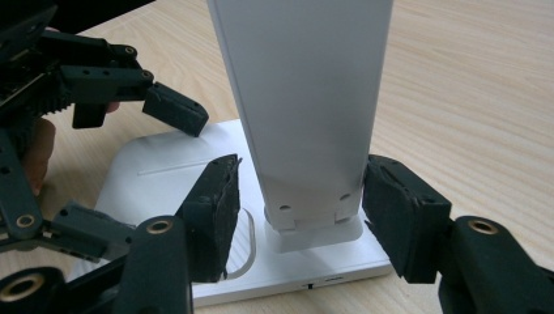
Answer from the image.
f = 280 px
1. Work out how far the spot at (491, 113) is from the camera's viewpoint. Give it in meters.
0.202 meters.
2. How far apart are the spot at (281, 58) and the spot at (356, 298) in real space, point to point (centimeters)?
12.2 centimeters.
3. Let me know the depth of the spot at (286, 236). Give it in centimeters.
12.5 centimeters.
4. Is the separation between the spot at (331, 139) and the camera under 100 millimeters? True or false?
True.
